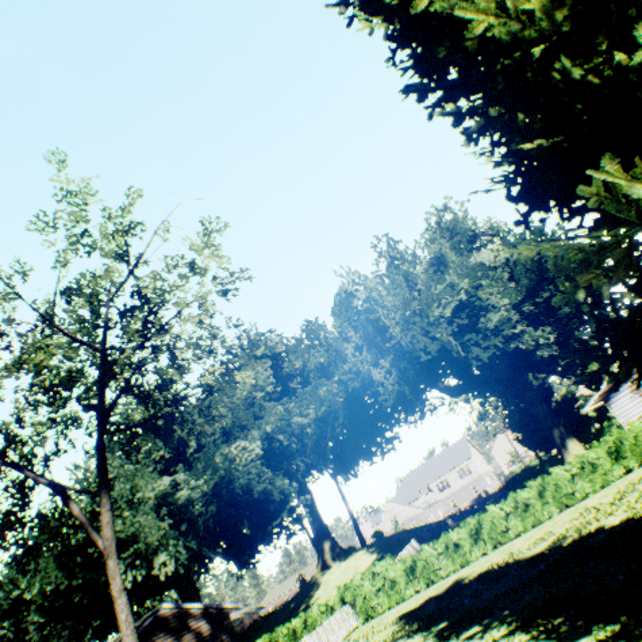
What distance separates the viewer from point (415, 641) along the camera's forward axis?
574 inches

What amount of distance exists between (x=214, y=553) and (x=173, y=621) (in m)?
9.17

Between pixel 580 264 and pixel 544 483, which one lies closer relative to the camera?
pixel 580 264

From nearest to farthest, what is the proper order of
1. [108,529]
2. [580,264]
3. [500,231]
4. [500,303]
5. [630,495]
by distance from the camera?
[580,264] → [630,495] → [108,529] → [500,303] → [500,231]

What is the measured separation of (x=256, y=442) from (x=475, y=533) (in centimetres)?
2263

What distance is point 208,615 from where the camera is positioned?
29376 millimetres

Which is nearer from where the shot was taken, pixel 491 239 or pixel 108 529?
pixel 108 529

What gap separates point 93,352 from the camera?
840 inches

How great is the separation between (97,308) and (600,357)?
18855 mm

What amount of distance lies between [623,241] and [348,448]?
5297 cm

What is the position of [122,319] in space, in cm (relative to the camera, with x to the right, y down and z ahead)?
(-853, -2, 1980)

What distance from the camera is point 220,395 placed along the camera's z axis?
50.5 meters

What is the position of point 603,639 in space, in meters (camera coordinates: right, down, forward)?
(4.88, 5.51, 6.94)

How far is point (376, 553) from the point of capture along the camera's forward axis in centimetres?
4589

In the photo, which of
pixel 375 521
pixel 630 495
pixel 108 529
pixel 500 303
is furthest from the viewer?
pixel 375 521

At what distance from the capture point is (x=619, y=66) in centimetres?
614

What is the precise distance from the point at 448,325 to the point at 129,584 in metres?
29.6

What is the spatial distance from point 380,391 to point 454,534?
1207cm

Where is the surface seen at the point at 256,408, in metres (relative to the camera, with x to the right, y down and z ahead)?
(-6.37, 9.05, 44.84)

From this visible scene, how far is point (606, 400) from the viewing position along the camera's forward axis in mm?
24184

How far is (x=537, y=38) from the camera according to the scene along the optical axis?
23.8 ft

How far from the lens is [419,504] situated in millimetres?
75269

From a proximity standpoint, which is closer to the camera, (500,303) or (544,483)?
(544,483)
